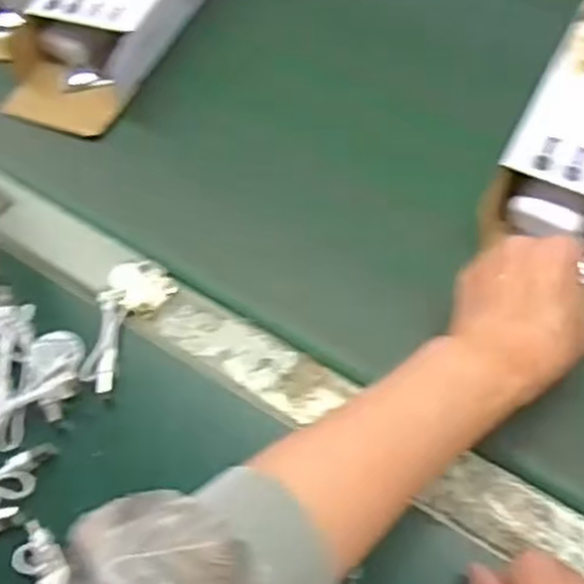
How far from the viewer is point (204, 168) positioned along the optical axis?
633mm

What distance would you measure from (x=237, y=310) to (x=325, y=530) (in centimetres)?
20.7

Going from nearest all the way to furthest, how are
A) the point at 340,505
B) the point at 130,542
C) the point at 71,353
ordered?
the point at 130,542 → the point at 340,505 → the point at 71,353

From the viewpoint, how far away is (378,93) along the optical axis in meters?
0.676

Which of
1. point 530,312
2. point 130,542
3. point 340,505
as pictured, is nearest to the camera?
point 130,542

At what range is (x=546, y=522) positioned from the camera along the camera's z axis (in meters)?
0.403

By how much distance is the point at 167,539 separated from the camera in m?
0.263

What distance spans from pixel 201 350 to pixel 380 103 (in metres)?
0.331

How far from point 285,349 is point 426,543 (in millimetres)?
138

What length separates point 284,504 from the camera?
286 millimetres

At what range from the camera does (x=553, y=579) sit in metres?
0.342

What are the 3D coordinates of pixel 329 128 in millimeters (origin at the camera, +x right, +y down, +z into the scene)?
(34, -151, 674)

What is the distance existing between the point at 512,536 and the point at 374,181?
376 mm

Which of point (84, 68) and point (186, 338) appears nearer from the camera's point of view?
point (186, 338)

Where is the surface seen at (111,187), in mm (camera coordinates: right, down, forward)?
(-143, -84, 580)

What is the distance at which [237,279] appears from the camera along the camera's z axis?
0.659 meters

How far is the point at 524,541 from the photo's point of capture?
39.5 centimetres

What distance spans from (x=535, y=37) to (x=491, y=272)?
0.346m

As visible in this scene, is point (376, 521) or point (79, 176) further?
point (79, 176)

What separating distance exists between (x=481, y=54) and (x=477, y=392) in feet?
1.385

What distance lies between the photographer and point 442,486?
41.4 centimetres

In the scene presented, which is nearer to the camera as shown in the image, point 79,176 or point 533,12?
point 79,176

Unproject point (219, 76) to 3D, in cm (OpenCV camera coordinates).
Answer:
(-6.2, -18.7, 62.9)
